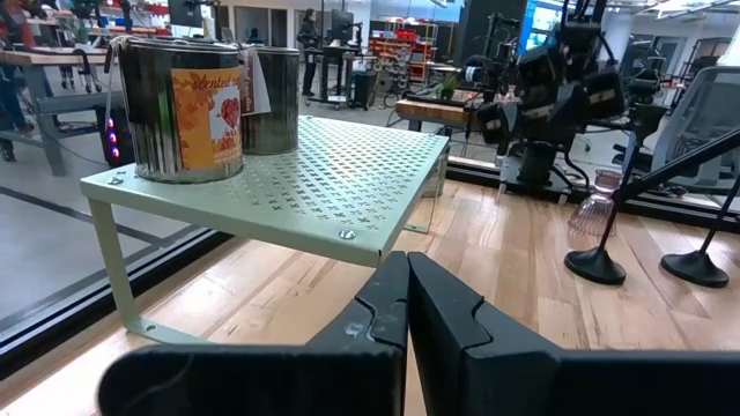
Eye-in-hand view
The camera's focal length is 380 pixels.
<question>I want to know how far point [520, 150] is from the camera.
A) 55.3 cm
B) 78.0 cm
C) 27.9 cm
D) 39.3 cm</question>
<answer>B</answer>
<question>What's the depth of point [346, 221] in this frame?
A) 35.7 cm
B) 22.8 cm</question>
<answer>B</answer>
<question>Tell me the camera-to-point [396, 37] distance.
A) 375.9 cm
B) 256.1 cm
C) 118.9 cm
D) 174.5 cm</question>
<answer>A</answer>
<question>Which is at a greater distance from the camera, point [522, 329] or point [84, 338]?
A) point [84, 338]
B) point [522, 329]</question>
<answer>A</answer>
